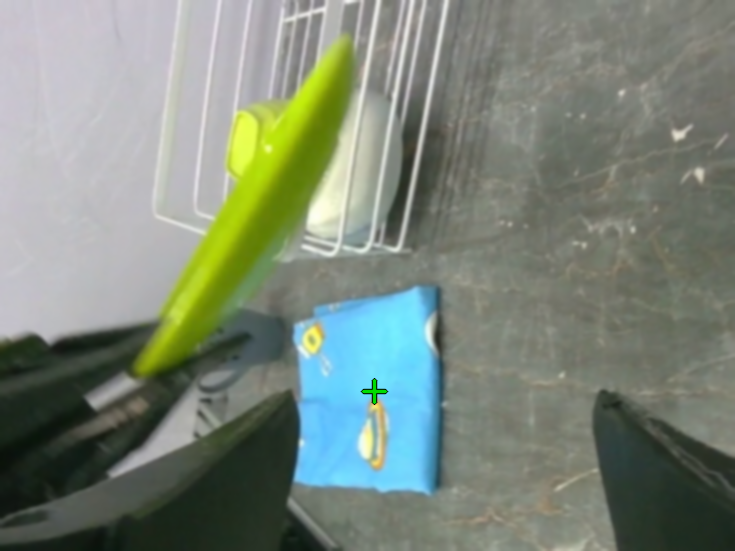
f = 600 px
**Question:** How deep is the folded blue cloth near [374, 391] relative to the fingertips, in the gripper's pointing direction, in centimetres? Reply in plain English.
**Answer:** The gripper's remaining advance to be level with the folded blue cloth near [374, 391] is 18.0 cm.

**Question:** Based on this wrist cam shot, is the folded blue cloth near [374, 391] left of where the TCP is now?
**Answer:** yes

